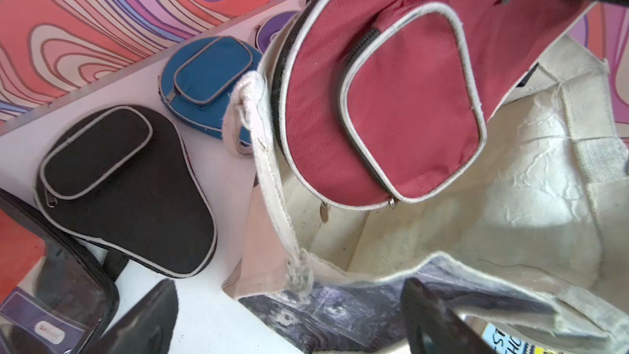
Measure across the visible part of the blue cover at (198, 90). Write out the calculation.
True span ≈ 17.5 cm
Endpoints: (183, 122), (225, 36)
Apparent span = sqrt((225 - 183)^2 + (122 - 36)^2) = 96 px
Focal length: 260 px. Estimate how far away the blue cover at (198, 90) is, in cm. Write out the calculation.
Distance = focal length * true span / apparent span = 260 * 17.5 / 96 = 47.4 cm
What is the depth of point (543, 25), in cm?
15.0
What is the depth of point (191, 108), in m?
0.446
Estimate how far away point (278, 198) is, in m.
0.137
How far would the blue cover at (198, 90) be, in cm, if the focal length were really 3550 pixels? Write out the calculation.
Distance = focal length * true span / apparent span = 3550 * 17.5 / 96 = 647.1 cm
